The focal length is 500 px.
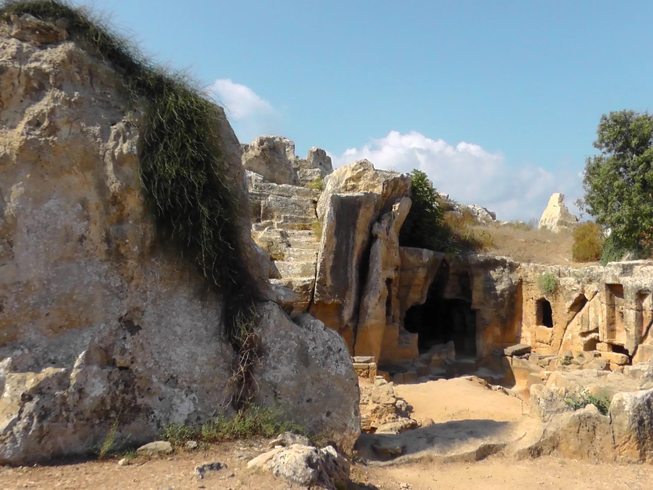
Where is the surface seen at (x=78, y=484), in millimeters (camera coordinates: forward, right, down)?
(2957, -1466, 1416)

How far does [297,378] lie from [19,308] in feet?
7.56

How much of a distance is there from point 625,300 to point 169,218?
33.1 ft

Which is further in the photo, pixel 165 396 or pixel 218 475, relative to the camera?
pixel 165 396

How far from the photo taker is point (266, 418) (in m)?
4.13

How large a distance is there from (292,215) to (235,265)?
24.3 feet

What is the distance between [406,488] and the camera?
4055mm

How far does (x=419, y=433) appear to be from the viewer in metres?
5.54

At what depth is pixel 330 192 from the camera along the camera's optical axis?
1197 cm

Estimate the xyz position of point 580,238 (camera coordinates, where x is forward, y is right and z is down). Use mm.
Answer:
(15195, 7723, -203)

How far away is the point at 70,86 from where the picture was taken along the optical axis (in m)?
4.15

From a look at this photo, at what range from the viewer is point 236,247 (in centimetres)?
466

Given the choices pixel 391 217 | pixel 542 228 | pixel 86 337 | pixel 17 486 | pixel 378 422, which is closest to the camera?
pixel 17 486

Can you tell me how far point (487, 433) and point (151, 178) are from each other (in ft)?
14.1

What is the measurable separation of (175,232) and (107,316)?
0.88 meters

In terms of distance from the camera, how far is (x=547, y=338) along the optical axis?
505 inches

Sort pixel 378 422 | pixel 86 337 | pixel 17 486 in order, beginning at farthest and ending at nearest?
1. pixel 378 422
2. pixel 86 337
3. pixel 17 486

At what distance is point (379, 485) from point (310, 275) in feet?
21.0

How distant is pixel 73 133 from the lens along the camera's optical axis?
13.3ft

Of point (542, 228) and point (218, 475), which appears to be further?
point (542, 228)

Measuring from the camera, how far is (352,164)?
12.1 metres

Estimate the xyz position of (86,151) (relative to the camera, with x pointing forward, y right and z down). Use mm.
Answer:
(4086, -1965, -764)
